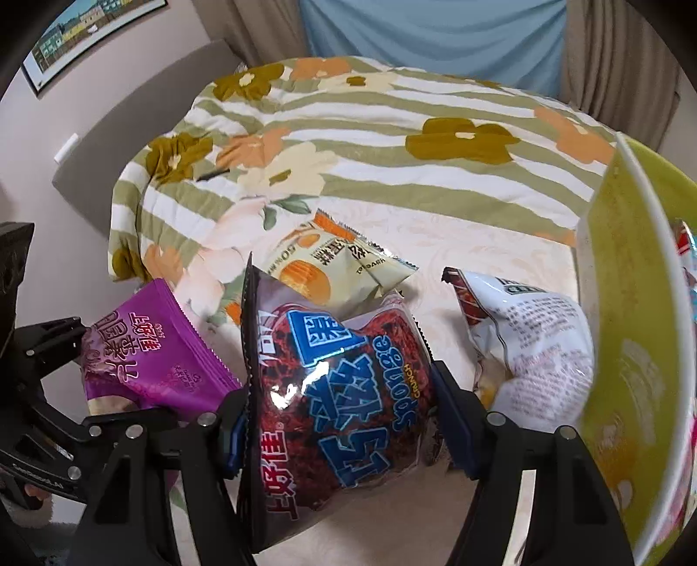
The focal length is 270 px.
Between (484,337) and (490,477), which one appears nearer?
(490,477)

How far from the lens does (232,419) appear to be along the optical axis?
7.0cm

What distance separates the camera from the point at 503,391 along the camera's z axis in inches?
3.70

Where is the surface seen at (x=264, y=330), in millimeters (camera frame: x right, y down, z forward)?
(-28, 11, 84)

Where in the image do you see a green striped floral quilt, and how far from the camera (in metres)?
[370,131], 0.576 metres

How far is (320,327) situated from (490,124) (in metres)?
0.694

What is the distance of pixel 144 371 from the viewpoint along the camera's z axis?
98 mm

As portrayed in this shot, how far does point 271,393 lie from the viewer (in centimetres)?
7.6

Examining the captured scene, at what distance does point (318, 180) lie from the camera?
0.535 m

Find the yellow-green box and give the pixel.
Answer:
[632,348]

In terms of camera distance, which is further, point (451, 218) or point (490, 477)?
point (451, 218)

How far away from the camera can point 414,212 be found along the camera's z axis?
225 mm

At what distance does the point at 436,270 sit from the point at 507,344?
10.4 centimetres

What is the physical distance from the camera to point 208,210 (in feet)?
1.864

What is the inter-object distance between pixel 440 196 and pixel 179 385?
18.58 inches

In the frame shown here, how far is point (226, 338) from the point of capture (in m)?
0.219

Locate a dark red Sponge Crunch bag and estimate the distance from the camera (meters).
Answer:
(340, 401), 0.077 meters

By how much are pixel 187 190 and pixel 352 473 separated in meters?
0.779

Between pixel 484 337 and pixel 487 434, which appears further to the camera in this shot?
pixel 484 337

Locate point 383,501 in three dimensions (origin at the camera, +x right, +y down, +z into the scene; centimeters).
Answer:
(2.2, 13.7, 14.0)
